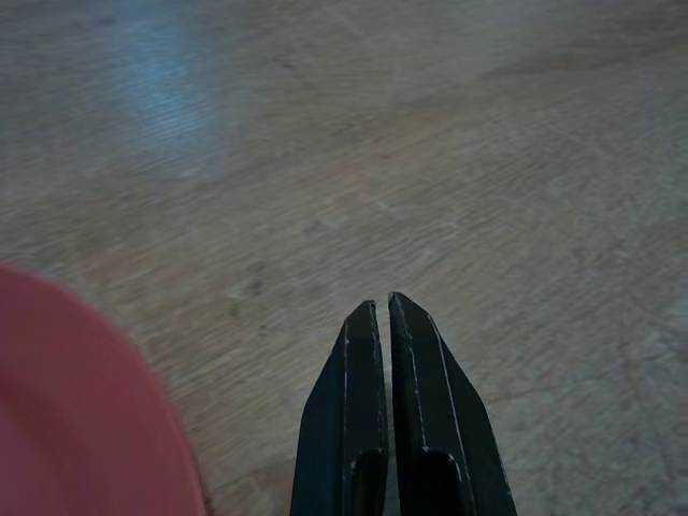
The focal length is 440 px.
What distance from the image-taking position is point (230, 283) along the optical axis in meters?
0.16

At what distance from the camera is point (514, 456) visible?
0.13 m

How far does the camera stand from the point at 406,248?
17.5 centimetres

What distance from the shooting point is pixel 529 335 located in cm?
15.6

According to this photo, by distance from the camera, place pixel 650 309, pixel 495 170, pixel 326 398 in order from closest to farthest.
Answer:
pixel 326 398, pixel 650 309, pixel 495 170

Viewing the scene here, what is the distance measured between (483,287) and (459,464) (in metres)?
0.11

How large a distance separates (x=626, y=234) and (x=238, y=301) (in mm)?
160

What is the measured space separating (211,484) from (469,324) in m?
0.10

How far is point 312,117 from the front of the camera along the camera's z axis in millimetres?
214

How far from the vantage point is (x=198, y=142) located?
201 millimetres

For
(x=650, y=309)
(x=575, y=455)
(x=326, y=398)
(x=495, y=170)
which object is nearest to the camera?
(x=326, y=398)

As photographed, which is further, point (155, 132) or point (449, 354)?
point (155, 132)

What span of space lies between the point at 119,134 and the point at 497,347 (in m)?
0.19

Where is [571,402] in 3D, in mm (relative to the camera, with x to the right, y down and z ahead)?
(73, 49, 144)

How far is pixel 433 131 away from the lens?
0.21m

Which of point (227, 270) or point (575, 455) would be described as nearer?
point (575, 455)

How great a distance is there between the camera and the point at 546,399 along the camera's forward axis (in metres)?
0.14

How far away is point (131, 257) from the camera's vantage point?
0.548 feet

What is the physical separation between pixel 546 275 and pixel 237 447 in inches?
5.02

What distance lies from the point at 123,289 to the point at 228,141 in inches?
3.24

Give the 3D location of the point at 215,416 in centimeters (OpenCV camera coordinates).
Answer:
(-4.2, 5.1, 13.8)

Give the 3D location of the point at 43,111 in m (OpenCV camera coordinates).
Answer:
(-0.145, -0.067, 0.206)
